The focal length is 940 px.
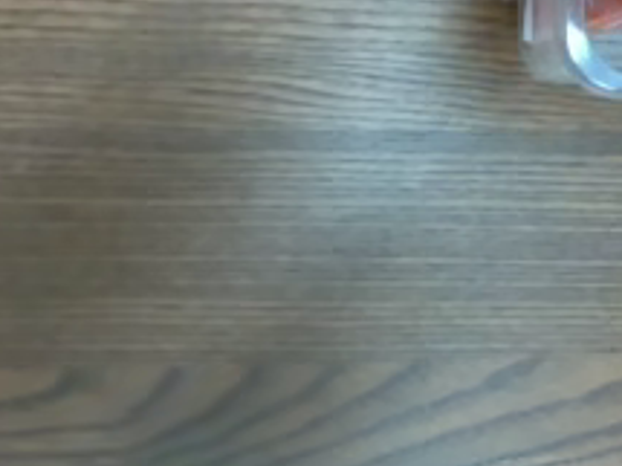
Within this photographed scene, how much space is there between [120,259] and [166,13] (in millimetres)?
95

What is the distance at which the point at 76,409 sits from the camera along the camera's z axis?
0.375 meters

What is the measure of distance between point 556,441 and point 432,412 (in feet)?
0.174

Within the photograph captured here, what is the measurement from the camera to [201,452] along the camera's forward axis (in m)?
0.378

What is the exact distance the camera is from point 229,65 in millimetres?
364

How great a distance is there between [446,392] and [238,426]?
82mm

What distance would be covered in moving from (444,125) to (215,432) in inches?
5.83

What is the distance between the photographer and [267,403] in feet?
1.237

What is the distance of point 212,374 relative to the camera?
0.375m

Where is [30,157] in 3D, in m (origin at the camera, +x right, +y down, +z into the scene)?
(-0.104, -0.029, 0.366)

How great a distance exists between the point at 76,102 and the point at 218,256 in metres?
0.079

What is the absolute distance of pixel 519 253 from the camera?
1.228 ft

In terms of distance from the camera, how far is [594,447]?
38.3 cm

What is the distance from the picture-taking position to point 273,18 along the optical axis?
1.191 feet

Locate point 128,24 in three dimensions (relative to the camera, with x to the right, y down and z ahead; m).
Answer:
(-0.068, -0.079, 0.362)

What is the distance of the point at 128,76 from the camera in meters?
0.364

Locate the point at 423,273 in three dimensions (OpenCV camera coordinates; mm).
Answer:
(45, 16, 374)

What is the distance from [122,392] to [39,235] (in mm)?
67
